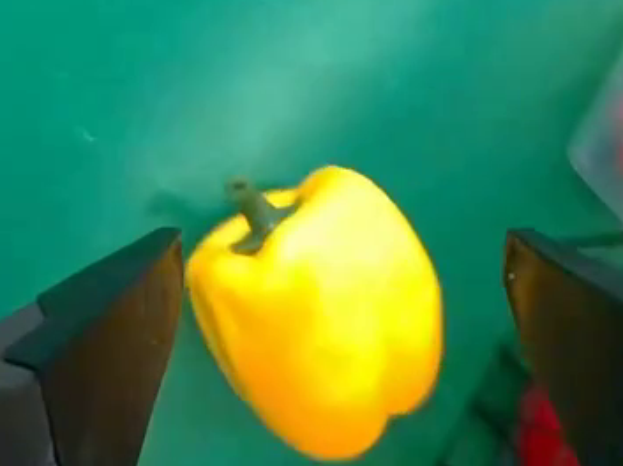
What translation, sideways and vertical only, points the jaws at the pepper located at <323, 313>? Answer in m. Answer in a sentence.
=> To aim the arm at the pepper located at <323, 313>, jog it 0.00 m left and 0.03 m down.
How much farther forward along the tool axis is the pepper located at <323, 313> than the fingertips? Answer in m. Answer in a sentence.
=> The pepper located at <323, 313> lies ahead of the gripper tips, along the gripper axis, by 0.03 m.
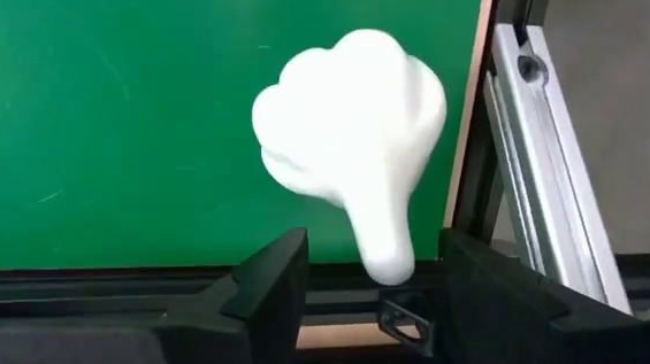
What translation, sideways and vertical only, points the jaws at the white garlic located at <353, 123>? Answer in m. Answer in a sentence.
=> To aim the arm at the white garlic, jog it 0.01 m left and 0.03 m up.
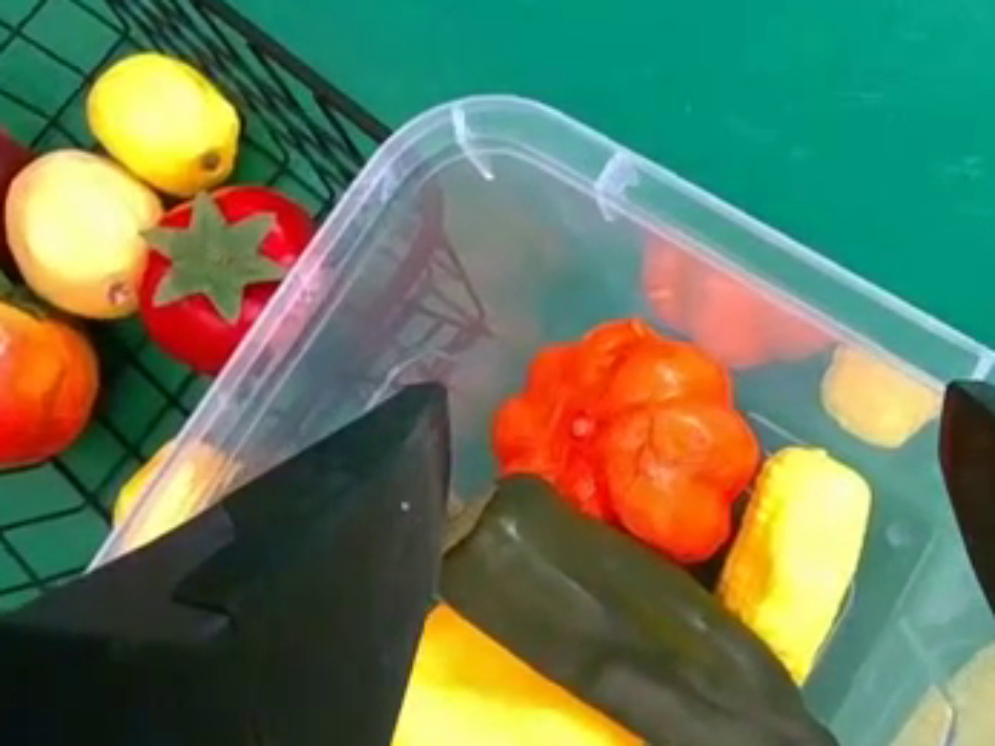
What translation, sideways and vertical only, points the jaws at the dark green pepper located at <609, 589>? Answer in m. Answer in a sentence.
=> To aim the arm at the dark green pepper located at <609, 589>, jog it 0.01 m left and 0.09 m down.
